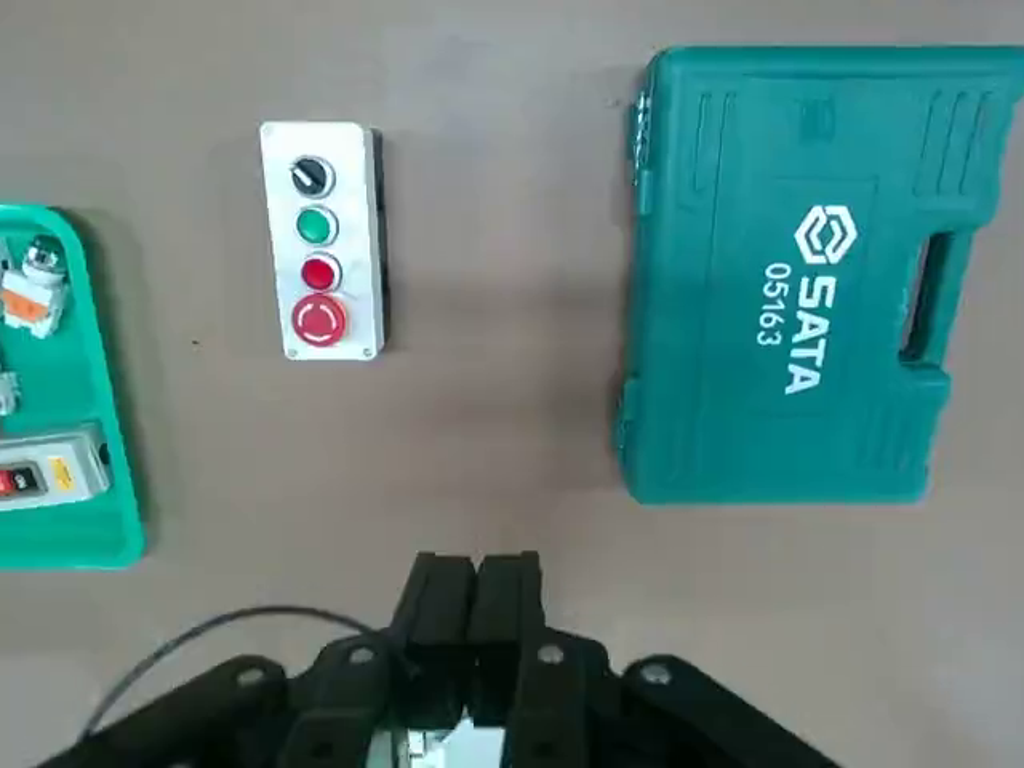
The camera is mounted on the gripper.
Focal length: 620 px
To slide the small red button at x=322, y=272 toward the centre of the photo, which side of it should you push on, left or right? left
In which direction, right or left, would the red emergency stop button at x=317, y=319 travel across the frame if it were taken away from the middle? left
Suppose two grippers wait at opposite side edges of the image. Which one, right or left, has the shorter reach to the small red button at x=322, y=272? left
